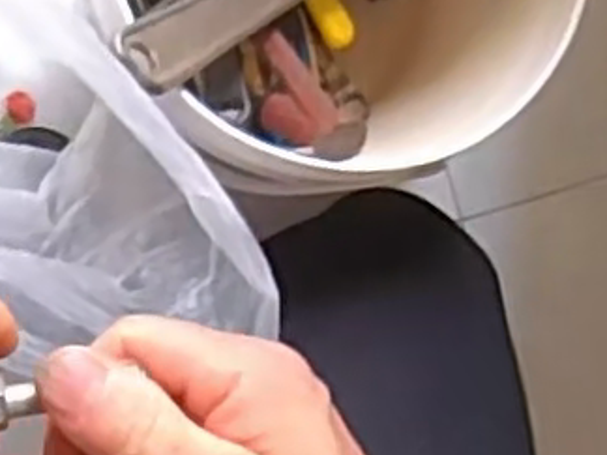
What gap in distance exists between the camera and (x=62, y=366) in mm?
328

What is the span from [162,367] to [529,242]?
0.470m

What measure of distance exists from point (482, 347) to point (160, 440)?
1.040 ft

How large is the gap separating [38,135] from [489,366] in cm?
27.8

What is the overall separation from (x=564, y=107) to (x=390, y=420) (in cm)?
30.9

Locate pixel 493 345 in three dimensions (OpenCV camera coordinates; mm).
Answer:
(96, 59, 630)

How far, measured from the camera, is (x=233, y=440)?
13.06 inches

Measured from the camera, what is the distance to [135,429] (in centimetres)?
32.5

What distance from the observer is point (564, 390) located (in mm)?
780

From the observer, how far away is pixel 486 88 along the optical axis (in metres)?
0.584

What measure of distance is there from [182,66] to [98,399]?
0.204 m

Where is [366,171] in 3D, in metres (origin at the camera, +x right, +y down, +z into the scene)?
(0.028, -0.026, 0.545)

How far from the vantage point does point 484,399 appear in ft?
1.931

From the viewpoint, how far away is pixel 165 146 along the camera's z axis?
0.427 meters

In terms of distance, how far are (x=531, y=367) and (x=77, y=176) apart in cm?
33.4

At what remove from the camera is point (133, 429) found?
32.5cm

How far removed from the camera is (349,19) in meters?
0.671

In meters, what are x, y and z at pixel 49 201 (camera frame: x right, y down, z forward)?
(-0.123, -0.012, 0.574)
